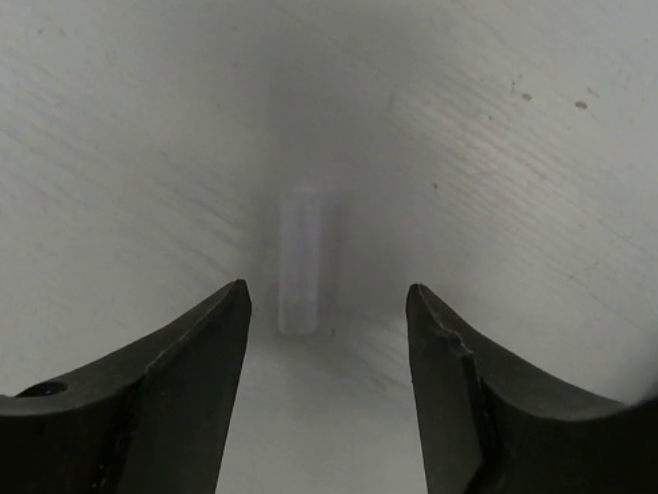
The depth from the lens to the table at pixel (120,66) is 145 millimetres.
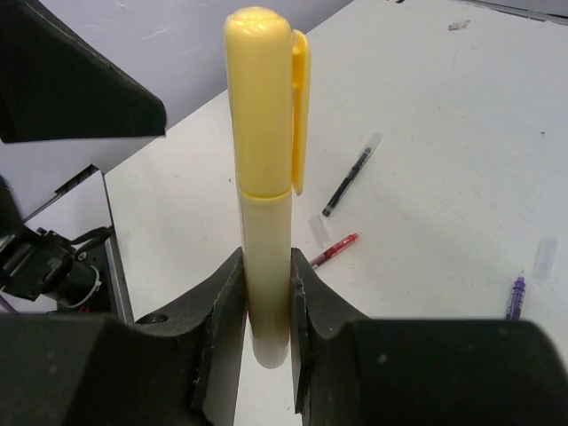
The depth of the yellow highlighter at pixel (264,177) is 82 millimetres.
